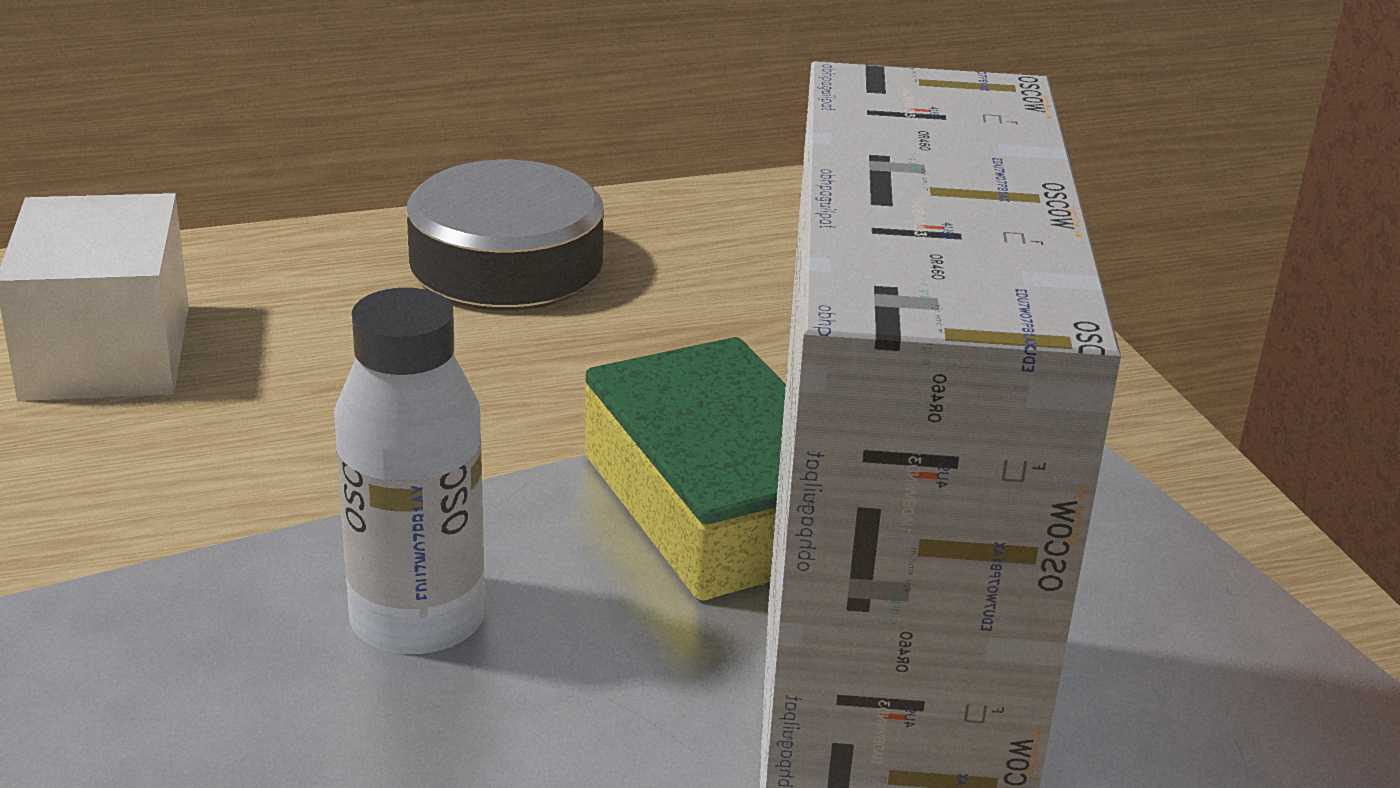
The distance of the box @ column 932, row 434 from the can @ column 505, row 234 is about 15.8 inches.
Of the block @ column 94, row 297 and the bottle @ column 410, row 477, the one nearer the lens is the bottle.
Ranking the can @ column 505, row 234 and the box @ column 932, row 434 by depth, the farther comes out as the can.
